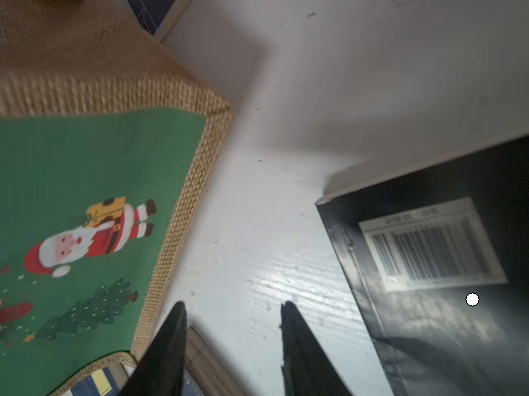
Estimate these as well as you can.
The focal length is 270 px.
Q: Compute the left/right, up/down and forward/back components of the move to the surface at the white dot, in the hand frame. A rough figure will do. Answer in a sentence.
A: In the end effector's own frame, reaching the surface at the white dot takes a move of 9 cm to the right, 0 cm up and 0 cm forward.
